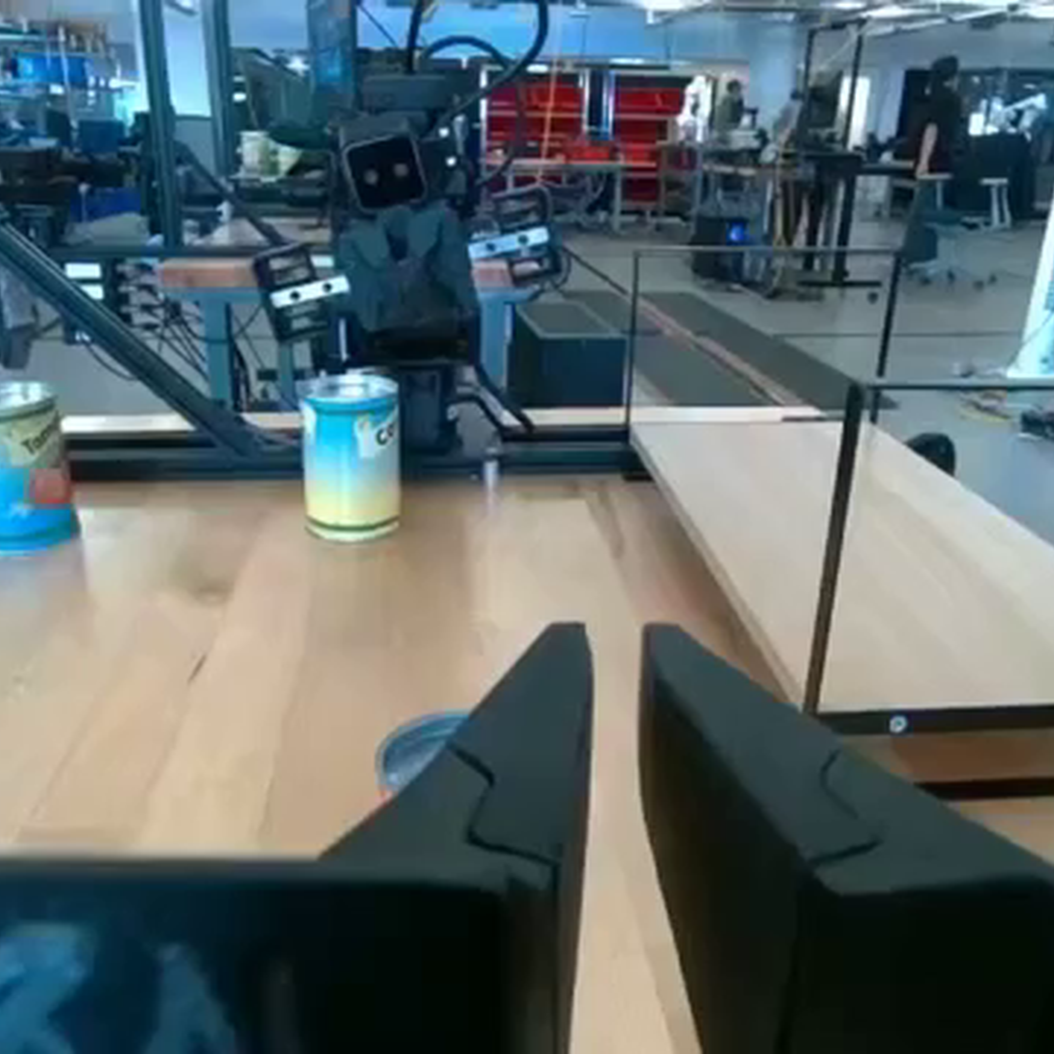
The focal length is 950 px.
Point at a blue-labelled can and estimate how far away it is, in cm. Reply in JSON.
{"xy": [349, 408], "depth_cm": 61.7}
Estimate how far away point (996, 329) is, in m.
4.829
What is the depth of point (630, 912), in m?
0.337
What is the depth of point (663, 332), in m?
5.291
